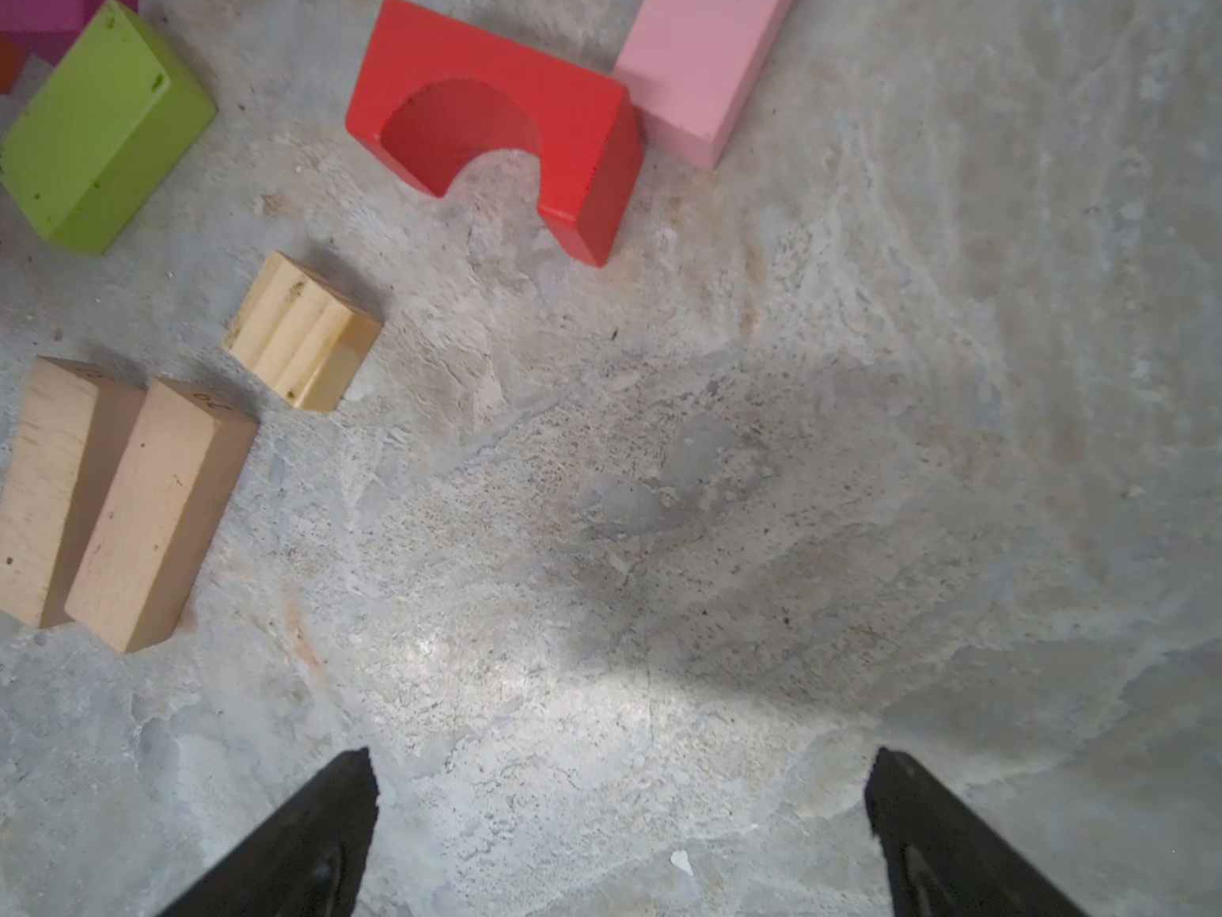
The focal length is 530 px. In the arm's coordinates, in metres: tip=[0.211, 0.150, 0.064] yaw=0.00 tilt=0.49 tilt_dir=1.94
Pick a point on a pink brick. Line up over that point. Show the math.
Pink brick: pixel (711, 11)
Going straight down, the gripper lands at: (649, 669)
Gap right in the image ≈ 0.016 m
Gap up in the image ≈ 0.149 m
Image right, in the arm's axes = (cos(yaw), sin(yaw)) = (cos(0.00), sin(0.00)) = (1.000, 0.000)
Image up, in the arm's axes = (-sin(yaw), cos(yaw)) = (0.000, 1.000)
Move = gap right · image right + gap up · image up = 0.016 · (1.000, 0.000) + 0.149 · (0.000, 1.000) = (0.016, 0.149) m
Target = tip + move = (0.211, 0.150) + (0.016, 0.149) = (0.227, 0.299) m
Distance to move = √(0.016² + 0.149²) = 0.150 m
Already lined up (within 0.02 m)? 0.150 ≥ 0.02, so no
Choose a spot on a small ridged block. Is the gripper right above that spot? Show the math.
Small ridged block: pixel (300, 337)
Going straight down, the gripper lands at: (649, 669)
Gap right in the image ≈ -0.093 m
Gap up in the image ≈ 0.085 m
Image right, in the arm's axes = (cos(yaw), sin(yaw)) = (cos(0.00), sin(0.00)) = (1.000, 0.000)
Image up, in the arm's axes = (-sin(yaw), cos(yaw)) = (0.000, 1.000)
Move = gap right · image right + gap up · image up = -0.093 · (1.000, 0.000) + 0.085 · (0.000, 1.000) = (-0.093, 0.085) m
Target = tip + move = (0.211, 0.150) + (-0.093, 0.085) = (0.118, 0.235) m
Distance to move = √((-0.093)² + 0.085²) = 0.126 m
Lined up (within 0.02 m)? 0.126 ≥ 0.02, so no
